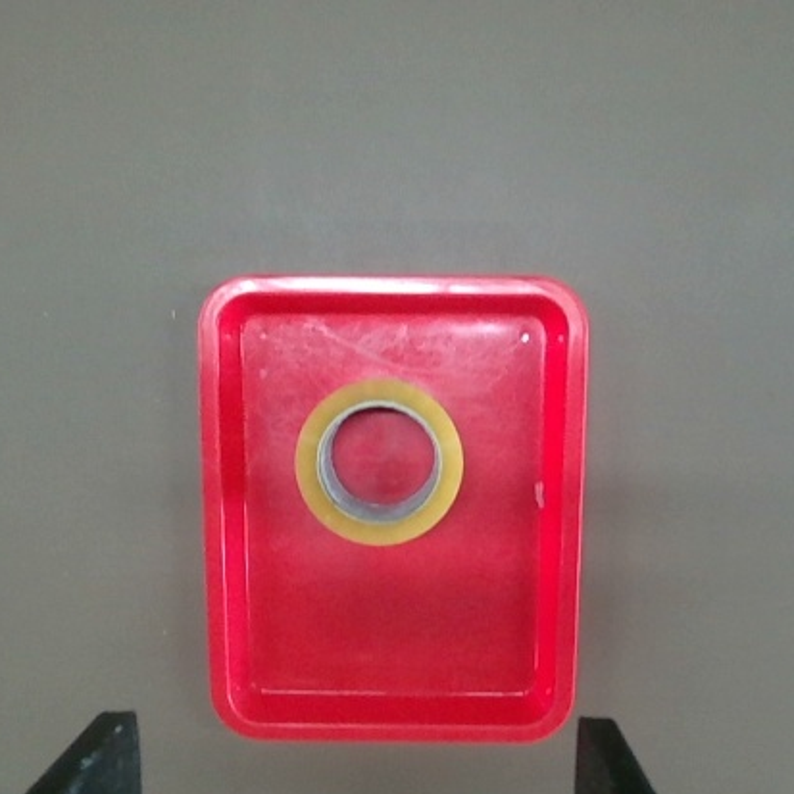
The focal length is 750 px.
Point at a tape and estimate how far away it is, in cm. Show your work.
Pixel: (368, 523)
Edges: (379, 379), (379, 545)
Span in the image = 545 - 379 = 166 px
True span ≈ 11.1 cm
Depth = focal length × true span / span in the image = 750 × 11.1 / 166 = 50.2 cm
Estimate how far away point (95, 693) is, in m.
0.577
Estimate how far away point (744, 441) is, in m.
0.545
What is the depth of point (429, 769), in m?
0.583
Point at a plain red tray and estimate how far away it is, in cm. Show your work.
Pixel: (437, 635)
Edges: (392, 279), (392, 739)
Span in the image = 739 - 279 = 460 px
True span ≈ 33.0 cm
Depth = focal length × true span / span in the image = 750 × 33.0 / 460 = 53.8 cm
